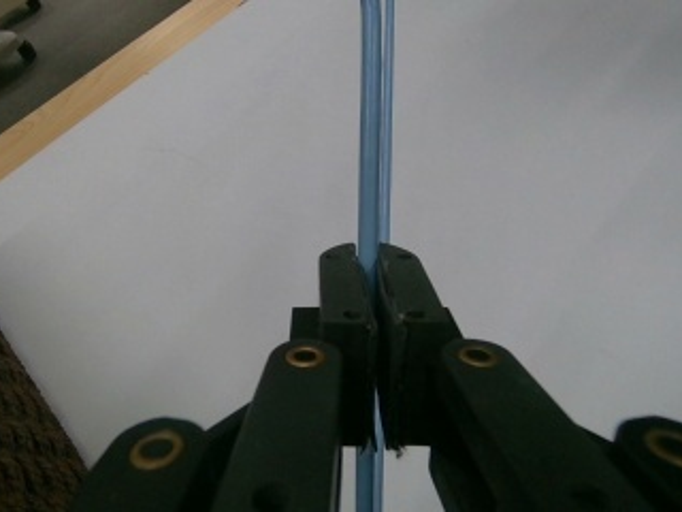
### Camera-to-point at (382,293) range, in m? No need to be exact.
~0.09 m

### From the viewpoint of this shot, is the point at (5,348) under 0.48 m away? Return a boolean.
true

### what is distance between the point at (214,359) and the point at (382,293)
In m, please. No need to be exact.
~0.20 m

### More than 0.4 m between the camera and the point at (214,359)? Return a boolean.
false

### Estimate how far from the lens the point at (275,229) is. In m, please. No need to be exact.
~0.31 m

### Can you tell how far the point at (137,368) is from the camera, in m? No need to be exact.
~0.27 m

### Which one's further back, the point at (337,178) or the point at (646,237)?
the point at (337,178)

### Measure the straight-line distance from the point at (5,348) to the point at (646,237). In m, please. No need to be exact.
~0.38 m

